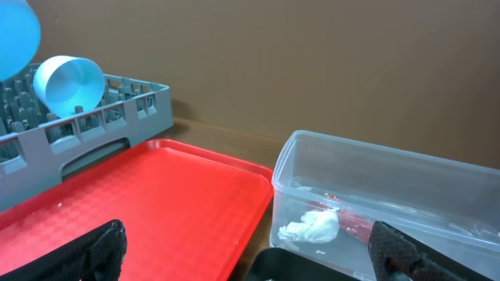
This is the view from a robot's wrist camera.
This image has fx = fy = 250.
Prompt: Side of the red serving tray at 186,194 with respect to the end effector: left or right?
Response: Easy: left.

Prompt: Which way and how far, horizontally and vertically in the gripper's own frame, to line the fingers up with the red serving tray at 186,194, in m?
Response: The gripper should go 0.099 meters left and 0.175 meters down.

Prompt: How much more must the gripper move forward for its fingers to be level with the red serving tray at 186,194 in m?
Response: 0.256 meters forward.

